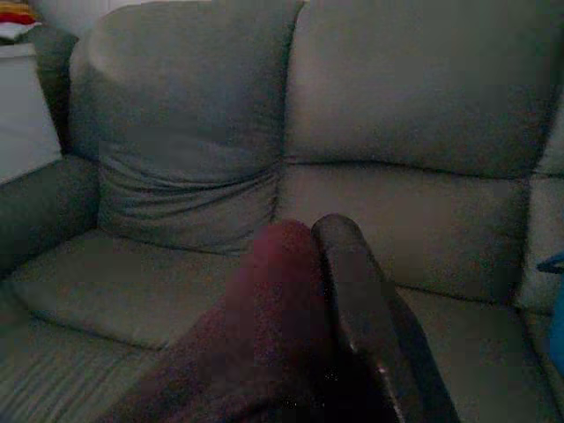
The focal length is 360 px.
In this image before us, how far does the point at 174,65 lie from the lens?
0.761 m

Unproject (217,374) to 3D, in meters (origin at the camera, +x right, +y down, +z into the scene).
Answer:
(-0.012, 0.031, 0.066)

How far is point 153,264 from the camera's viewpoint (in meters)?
0.781

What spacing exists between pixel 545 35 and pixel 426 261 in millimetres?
445

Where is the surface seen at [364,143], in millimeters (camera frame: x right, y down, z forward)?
(174, -135, 729)

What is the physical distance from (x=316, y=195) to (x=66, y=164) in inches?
26.11

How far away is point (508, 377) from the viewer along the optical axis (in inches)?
20.94

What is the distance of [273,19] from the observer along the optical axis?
0.740 metres

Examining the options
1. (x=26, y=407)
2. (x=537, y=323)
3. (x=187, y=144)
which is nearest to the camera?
(x=26, y=407)

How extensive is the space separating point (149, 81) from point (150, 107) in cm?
5.5

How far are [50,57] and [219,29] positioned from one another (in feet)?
1.830

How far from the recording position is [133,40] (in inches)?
31.46

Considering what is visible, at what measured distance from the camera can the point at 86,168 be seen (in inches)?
36.64

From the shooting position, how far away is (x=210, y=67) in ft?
2.449

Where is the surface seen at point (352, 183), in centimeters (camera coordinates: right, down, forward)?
(15.4, -5.2, 75.5)

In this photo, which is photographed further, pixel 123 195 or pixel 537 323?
pixel 123 195

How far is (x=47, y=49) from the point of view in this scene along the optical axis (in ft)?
3.234

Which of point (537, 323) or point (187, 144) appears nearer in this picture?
point (537, 323)

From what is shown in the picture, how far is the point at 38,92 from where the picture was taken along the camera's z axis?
34.25 inches

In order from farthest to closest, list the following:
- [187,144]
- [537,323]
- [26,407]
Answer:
[187,144] > [537,323] > [26,407]

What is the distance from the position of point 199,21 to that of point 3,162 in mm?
557

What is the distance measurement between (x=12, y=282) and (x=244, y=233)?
0.495 m
